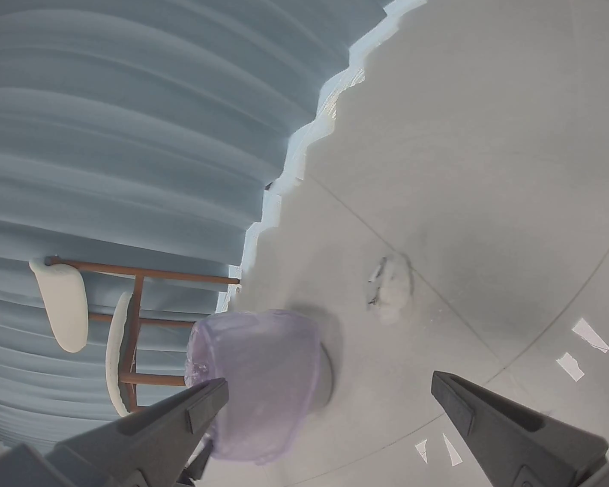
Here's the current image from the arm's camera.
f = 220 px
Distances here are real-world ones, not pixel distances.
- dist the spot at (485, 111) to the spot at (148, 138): 77.3cm
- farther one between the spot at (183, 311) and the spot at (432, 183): the spot at (183, 311)
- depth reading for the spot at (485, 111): 25.1cm
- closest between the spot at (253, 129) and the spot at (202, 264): the spot at (253, 129)
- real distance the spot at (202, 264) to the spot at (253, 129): 53.9cm
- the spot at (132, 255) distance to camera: 72.0cm
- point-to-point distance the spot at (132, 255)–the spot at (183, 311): 34.2cm
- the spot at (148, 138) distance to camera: 54.4cm
